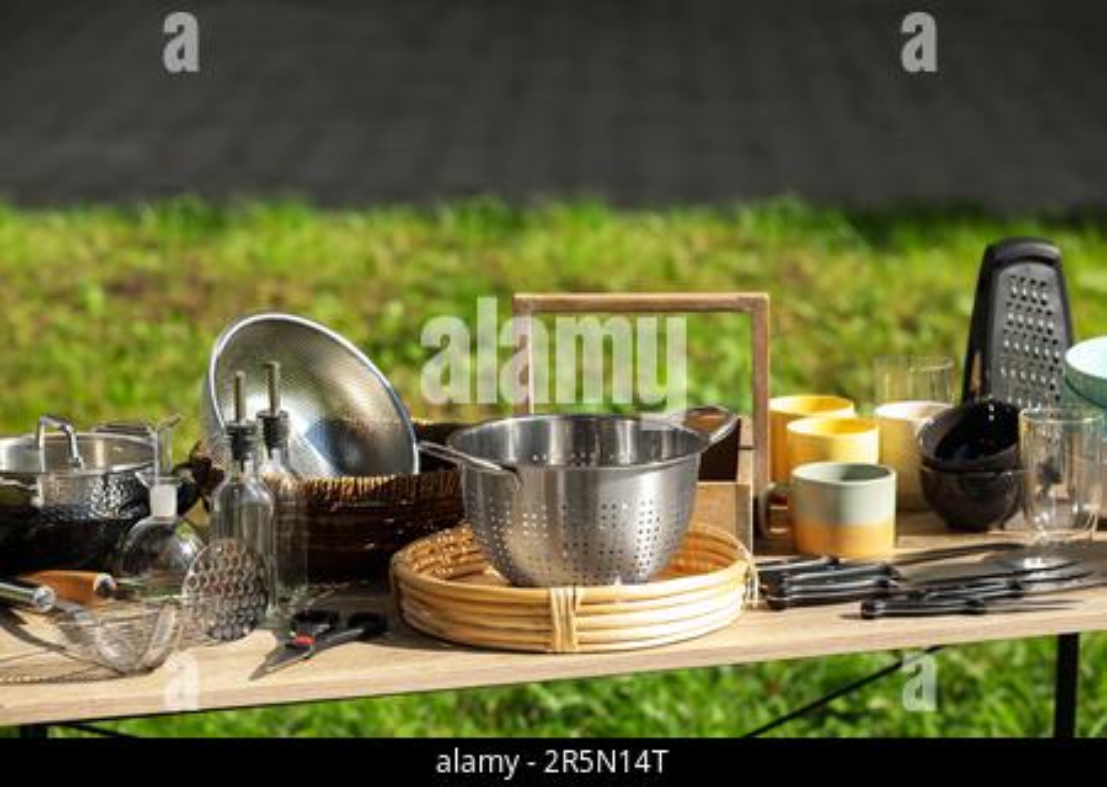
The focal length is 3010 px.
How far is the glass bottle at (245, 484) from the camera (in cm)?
329.6
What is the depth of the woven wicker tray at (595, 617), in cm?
315.1
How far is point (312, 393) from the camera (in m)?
3.76
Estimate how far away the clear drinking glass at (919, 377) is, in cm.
409.6
